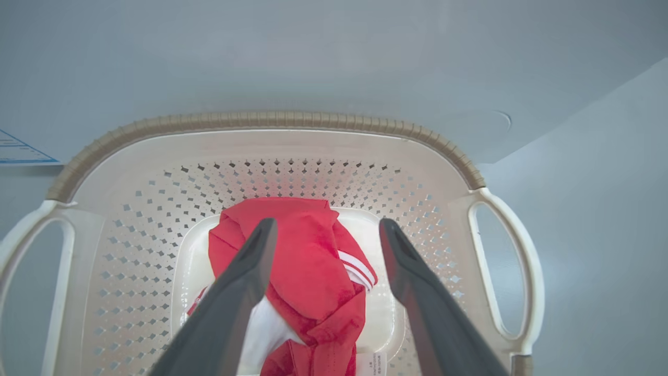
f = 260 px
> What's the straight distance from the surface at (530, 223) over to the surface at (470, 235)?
317 mm
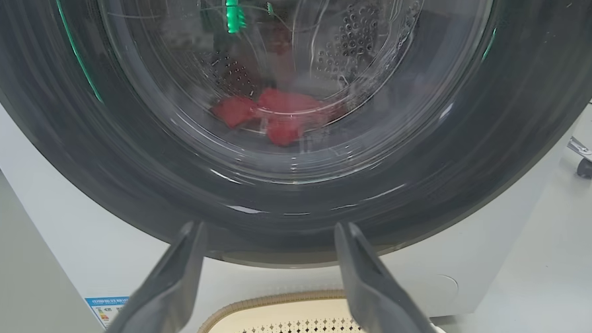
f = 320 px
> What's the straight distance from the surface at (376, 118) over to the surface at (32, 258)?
604 mm
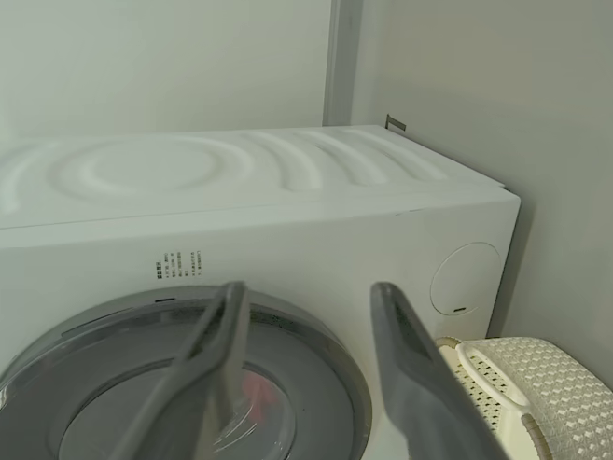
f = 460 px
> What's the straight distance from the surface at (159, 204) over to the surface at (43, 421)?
261 mm
